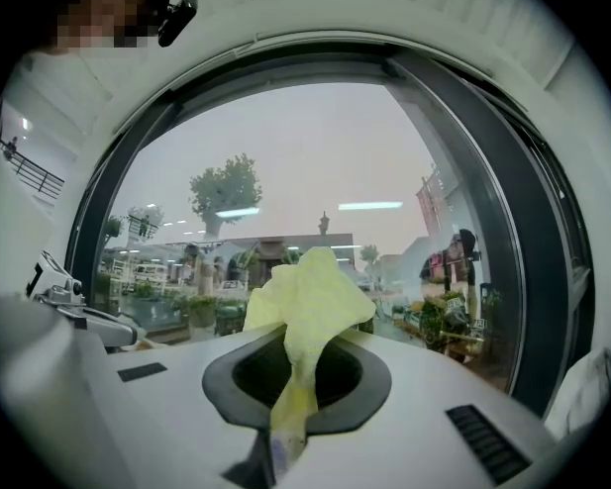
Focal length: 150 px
Estimate the real-world distance between the spot at (226, 376) and the spot at (331, 266). I need it in m. Leave out the unit.
0.076

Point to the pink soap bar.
No pink soap bar in view

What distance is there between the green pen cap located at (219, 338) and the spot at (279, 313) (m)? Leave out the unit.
Not in the image

